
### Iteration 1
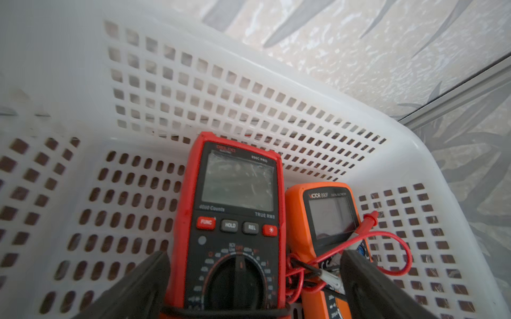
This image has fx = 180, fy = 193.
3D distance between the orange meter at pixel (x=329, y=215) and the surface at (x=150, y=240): 15.8 cm
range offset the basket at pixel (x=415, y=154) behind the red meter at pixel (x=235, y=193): 5.5 cm
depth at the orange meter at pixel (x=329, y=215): 17.1 cm

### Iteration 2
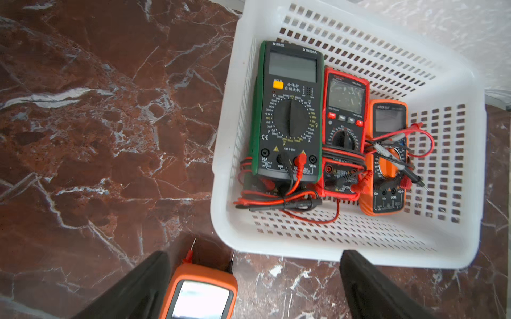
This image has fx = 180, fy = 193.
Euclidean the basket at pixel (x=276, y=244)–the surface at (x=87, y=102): 28.3 cm
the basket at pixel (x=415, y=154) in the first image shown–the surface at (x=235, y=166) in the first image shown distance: 19.1 cm

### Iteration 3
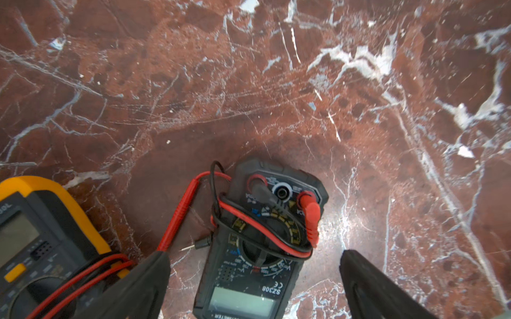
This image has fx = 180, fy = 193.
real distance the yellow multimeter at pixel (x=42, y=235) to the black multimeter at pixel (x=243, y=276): 13.6 cm
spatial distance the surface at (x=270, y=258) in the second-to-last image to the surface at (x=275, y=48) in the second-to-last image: 27.8 cm
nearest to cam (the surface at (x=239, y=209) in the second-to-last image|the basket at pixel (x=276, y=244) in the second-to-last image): the basket at pixel (x=276, y=244) in the second-to-last image
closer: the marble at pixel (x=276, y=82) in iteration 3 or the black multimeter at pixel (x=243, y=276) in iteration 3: the black multimeter
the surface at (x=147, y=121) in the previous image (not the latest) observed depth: 24.5 cm
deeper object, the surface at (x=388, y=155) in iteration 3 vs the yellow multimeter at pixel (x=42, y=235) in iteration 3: the surface at (x=388, y=155) in iteration 3
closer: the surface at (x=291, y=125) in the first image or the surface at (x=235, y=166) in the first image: the surface at (x=235, y=166) in the first image
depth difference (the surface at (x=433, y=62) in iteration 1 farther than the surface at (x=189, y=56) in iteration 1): 16.7 cm
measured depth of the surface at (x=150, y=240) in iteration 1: 14.3 cm
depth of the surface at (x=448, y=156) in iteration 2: 27.1 cm
